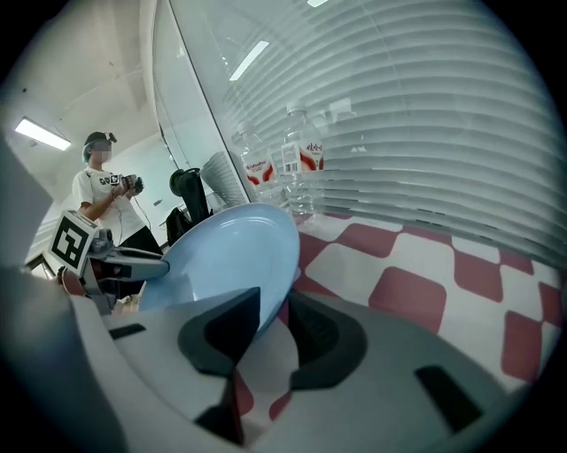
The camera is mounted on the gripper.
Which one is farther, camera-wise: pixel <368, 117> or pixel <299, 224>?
pixel <299, 224>

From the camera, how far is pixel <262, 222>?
192mm

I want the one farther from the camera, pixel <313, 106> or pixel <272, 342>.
pixel <313, 106>

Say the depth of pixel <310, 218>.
265mm

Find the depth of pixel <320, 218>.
274mm

